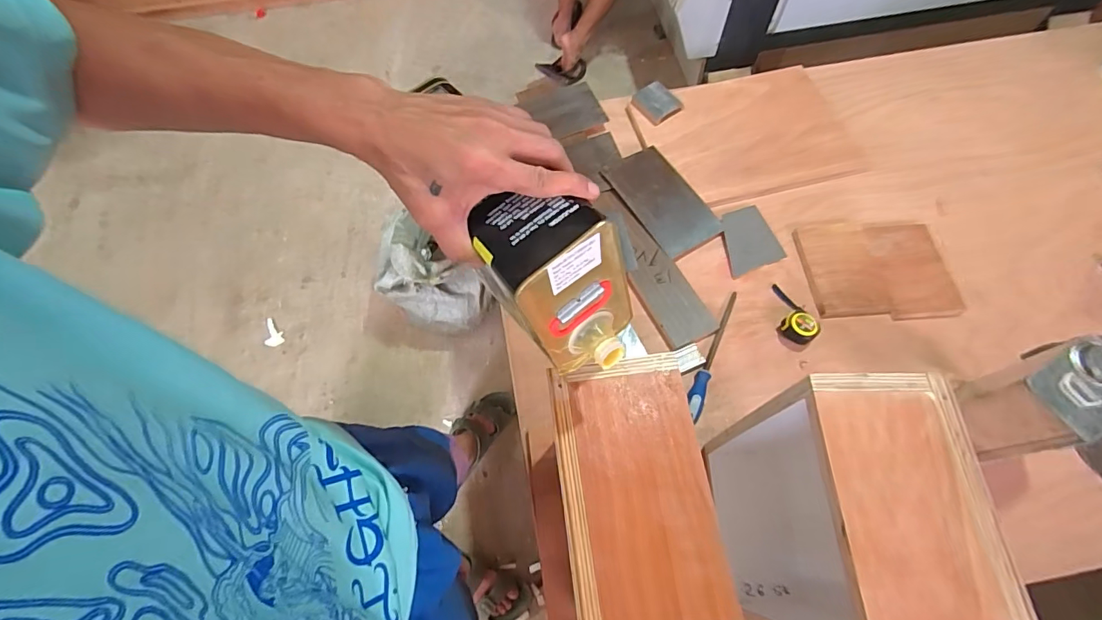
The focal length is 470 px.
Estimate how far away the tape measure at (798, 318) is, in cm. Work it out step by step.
Edge pixels: (771, 286), (820, 329)
True size ≈ 13.2 cm
Apparent size = sqrt((820 - 771)^2 + (329 - 286)^2) = 65 px
Distance = focal length * true size / apparent size = 470 * 13.2 / 65 = 95.4 cm
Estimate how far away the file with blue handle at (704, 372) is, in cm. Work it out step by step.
Edge pixels: (733, 291), (693, 423)
True size ≈ 27.0 cm
Apparent size = sqrt((733 - 693)^2 + (423 - 291)^2) = 138 px
Distance = focal length * true size / apparent size = 470 * 27.0 / 138 = 92.0 cm
